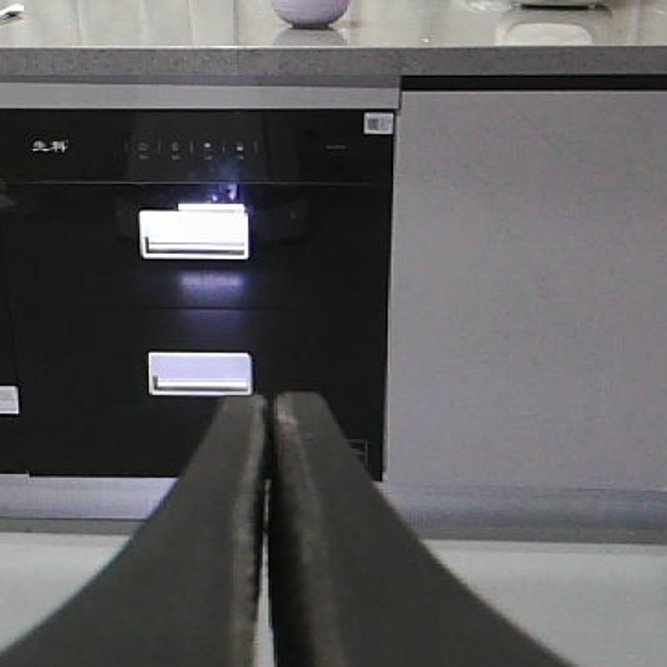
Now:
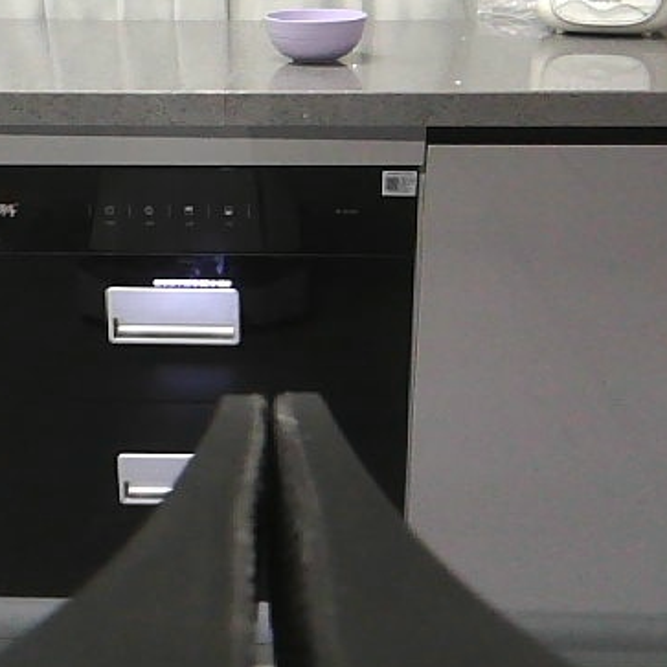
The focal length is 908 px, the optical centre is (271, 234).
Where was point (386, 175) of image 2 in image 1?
[368, 116]
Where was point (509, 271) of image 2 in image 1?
[469, 195]
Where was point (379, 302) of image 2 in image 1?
[363, 222]
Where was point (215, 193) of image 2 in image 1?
[229, 132]
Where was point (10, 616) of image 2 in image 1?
[57, 494]
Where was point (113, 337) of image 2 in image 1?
[144, 253]
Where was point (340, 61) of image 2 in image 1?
[331, 26]
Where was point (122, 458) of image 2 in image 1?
[152, 356]
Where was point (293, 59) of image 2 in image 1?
[291, 24]
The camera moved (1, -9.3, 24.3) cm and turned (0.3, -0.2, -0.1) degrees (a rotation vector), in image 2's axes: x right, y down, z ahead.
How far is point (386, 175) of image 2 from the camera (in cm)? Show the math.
Same point in image 1: (368, 116)
Lens distortion: small
Without the rotation = (368, 116) rotated by (-0.3, 0.2, 0.1) degrees = (371, 121)
Parallax in y = 121 − 175 = -54 px
Pixels from centre = 121 − 234 = -113 px
Depth = (focal length × move down − pixels from centre × move ahead) / parallax = (908 × (-9.3) − (-113) × 24.3) / (-54) = (-8444.4 − (-2745.9)) / (-54) = -5698.5 / (-54) = 105.5 cm
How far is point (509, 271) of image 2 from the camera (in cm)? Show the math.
Same point in image 1: (469, 195)
Lens distortion: small
Without the rotation = (469, 195) rotated by (-0.3, 0.2, 0.1) degrees = (472, 200)
Parallax in y = 200 − 271 = -71 px
Pixels from centre = 200 − 234 = -34 px
Depth = (focal length × move down − pixels from centre × move ahead) / parallax = (908 × (-9.3) − (-34) × 24.3) / (-71) = (-8444.4 − (-826.2)) / (-71) = -7618.2 / (-71) = 107.3 cm
